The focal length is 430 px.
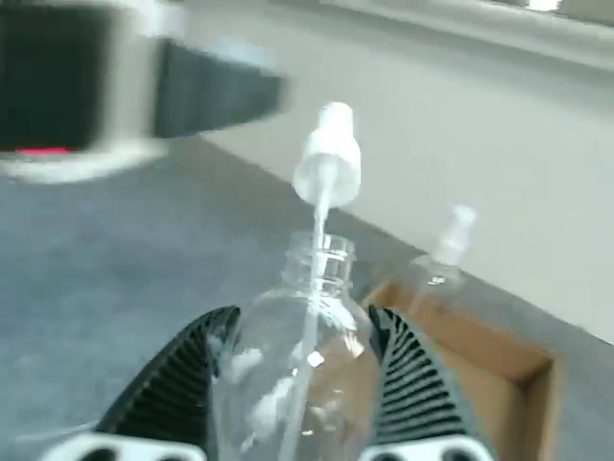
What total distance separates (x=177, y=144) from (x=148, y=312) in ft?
1.257

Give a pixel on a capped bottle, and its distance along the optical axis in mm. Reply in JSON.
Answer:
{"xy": [441, 260], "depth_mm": 309}

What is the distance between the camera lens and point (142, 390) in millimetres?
84

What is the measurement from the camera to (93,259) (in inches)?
15.75

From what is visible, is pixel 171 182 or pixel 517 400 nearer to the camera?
pixel 517 400

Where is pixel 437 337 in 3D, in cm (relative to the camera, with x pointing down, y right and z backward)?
(9.4, 10.6, -38.2)

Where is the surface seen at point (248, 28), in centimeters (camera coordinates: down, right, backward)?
(-27.9, -9.5, -59.7)

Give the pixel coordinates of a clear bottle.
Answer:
(289, 376)

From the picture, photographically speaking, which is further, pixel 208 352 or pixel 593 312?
pixel 593 312

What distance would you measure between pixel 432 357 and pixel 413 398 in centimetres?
1.2

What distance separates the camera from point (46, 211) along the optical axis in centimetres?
45.2

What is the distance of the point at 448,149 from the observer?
18.58 inches

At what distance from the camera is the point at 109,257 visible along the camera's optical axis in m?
0.407

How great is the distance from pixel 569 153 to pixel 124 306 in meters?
0.417

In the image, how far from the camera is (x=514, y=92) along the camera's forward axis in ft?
1.360

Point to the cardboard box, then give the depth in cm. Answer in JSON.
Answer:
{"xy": [480, 356], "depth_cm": 36.7}

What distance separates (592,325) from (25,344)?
0.501 meters

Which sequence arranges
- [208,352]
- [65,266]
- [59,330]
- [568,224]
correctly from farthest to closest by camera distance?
[568,224] > [65,266] > [59,330] > [208,352]

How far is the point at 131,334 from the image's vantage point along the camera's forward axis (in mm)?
332

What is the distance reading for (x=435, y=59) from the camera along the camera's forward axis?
0.452m
